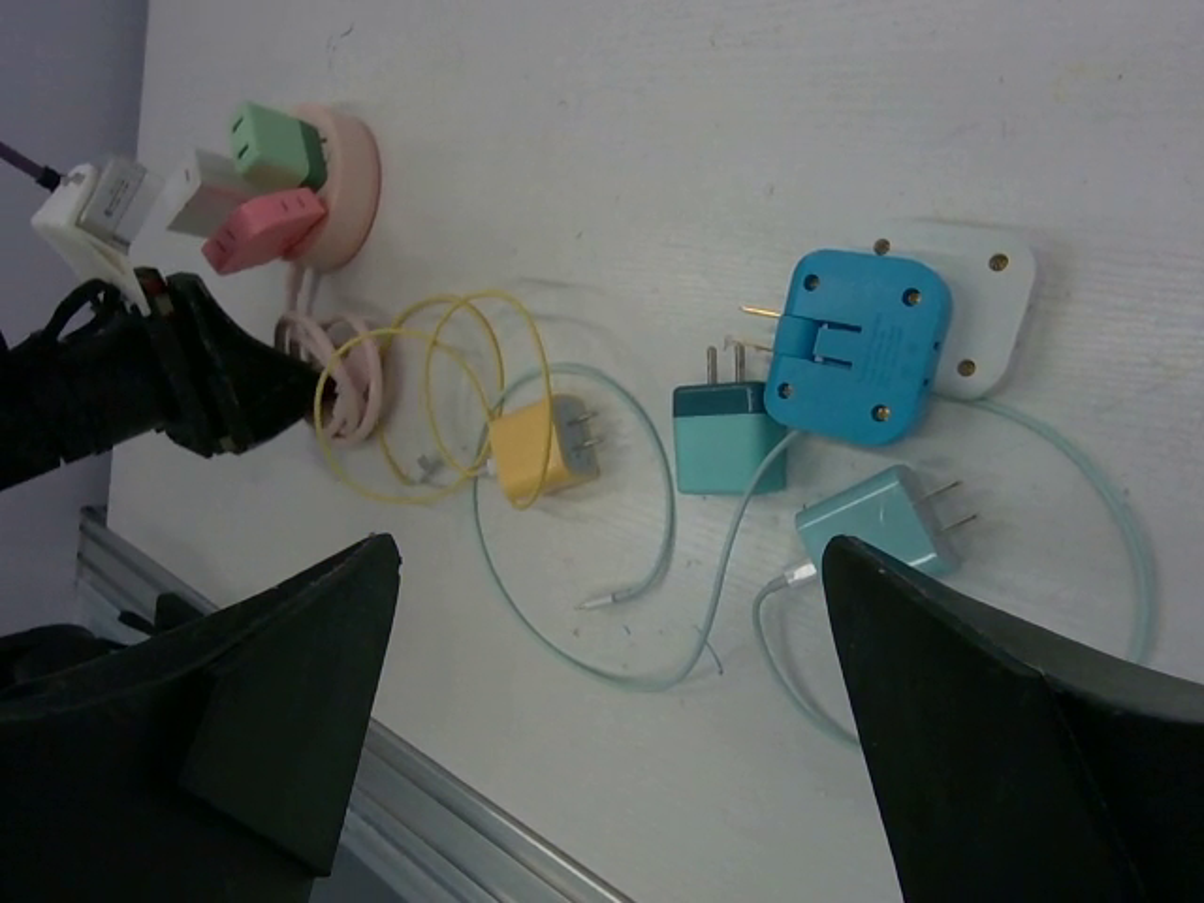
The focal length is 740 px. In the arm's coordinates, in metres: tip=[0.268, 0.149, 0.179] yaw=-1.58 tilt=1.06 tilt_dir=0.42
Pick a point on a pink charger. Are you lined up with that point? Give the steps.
Pink charger: pixel (269, 224)
Spot straight below the gripper: (874, 523)
Error right in the picture ~ -0.303 m
Error up in the picture ~ 0.160 m
Picture right, in the arm's axes = (cos(yaw), sin(yaw)) = (cos(-1.58), sin(-1.58)) = (-0.009, -1.000)
Picture up, in the arm's axes = (-sin(yaw), cos(yaw)) = (1.000, -0.009)
Move = error right * picture right + error up * picture up = -0.303 * (-0.009, -1.000) + 0.160 * (1.000, -0.009) = (0.163, 0.302) m
Target = tip + move = (0.268, 0.149) + (0.163, 0.302) = (0.431, 0.451) m
Distance to move = sqrt(0.163**2 + 0.302**2) = 0.343 m
Lined up (within 0.02 m)? 0.343 >= 0.02, so no
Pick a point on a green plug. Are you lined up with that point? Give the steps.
Green plug: pixel (277, 155)
Spot straight below the gripper: (874, 523)
Error right in the picture ~ -0.302 m
Error up in the picture ~ 0.200 m
Picture right, in the arm's axes = (cos(yaw), sin(yaw)) = (cos(-1.58), sin(-1.58)) = (-0.009, -1.000)
Picture up, in the arm's axes = (-sin(yaw), cos(yaw)) = (1.000, -0.009)
Move = error right * picture right + error up * picture up = -0.302 * (-0.009, -1.000) + 0.200 * (1.000, -0.009) = (0.203, 0.300) m
Target = tip + move = (0.268, 0.149) + (0.203, 0.300) = (0.471, 0.449) m
Distance to move = sqrt(0.203**2 + 0.300**2) = 0.362 m
Lined up (within 0.02 m)? 0.362 >= 0.02, so no
